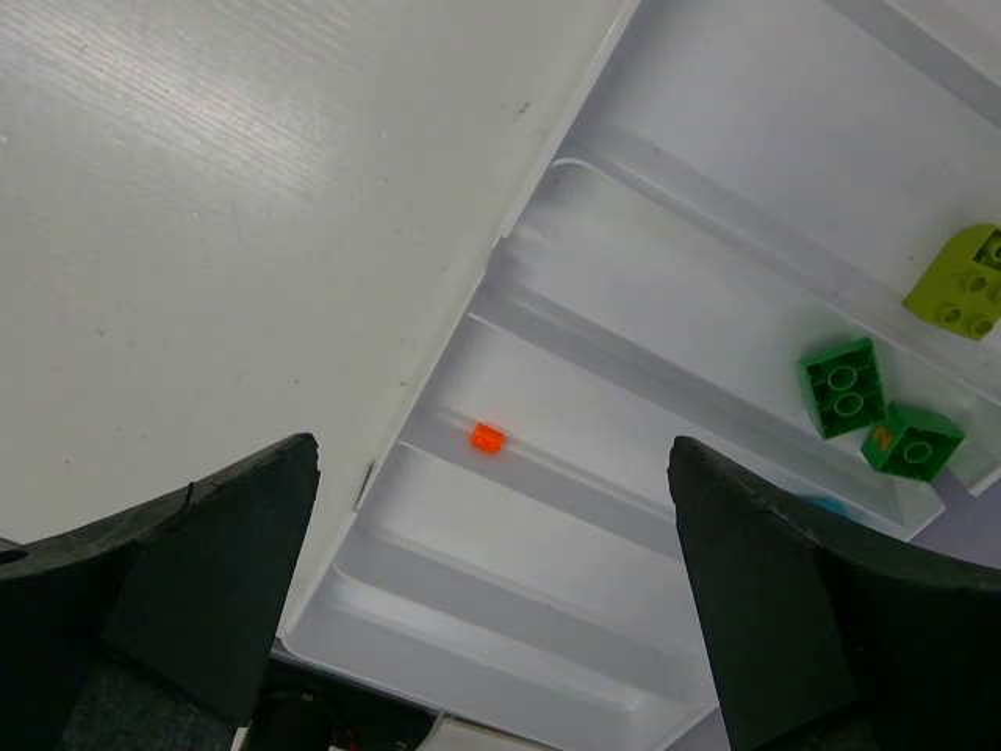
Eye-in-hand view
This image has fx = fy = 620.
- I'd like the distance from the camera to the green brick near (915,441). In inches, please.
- 12.0 inches
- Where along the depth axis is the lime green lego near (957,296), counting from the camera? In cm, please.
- 27.0 centimeters
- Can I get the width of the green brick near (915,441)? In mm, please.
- 38 millimeters
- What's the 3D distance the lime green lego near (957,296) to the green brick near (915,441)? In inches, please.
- 3.0 inches
